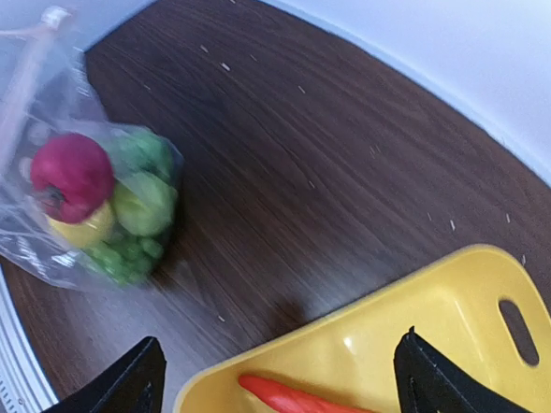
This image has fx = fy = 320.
Which side of the photo is the yellow lemon located at (85, 234) on, right or left? Left.
If an outpainting tool extended the scene outward past the carrot located at (279, 396), away from the yellow lemon located at (85, 234), which border would grow, right or left? Right.
